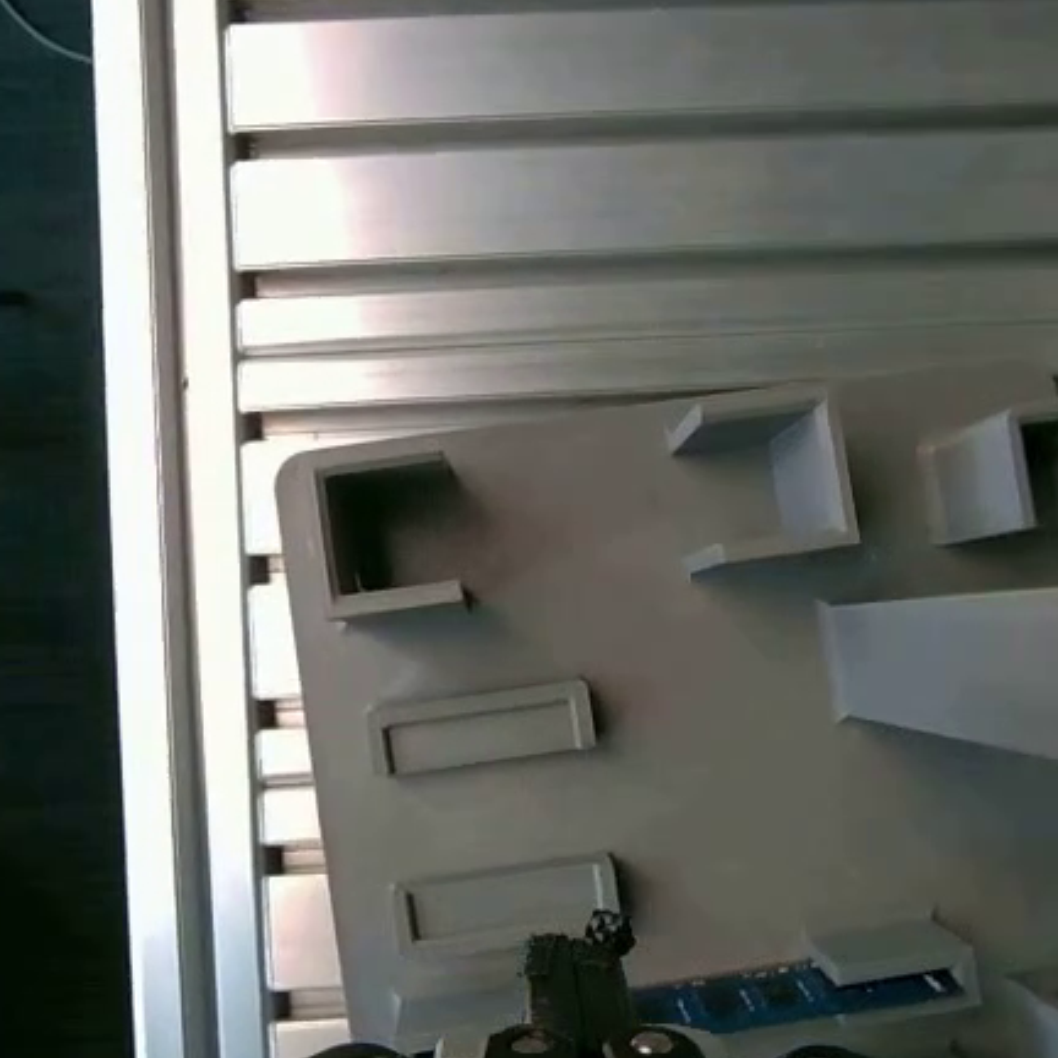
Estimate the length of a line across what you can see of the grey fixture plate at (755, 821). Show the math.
True size ≈ 15.4 cm
Edge pixels: (672, 403), (739, 968)
Size in pixels = √((739 − 672)² + (968 − 403)²) = 569 px
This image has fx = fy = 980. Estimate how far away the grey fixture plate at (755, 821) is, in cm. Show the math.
Distance from the camera = focal length × true size / size in pixels = 980 × 15.4 / 569 = 26.5 cm
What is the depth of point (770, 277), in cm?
27.4
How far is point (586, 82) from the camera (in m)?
0.275
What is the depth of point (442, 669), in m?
0.261
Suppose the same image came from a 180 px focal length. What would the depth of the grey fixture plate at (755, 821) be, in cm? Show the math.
Distance from the camera = focal length × true size / size in pixels = 180 × 15.4 / 569 = 4.9 cm
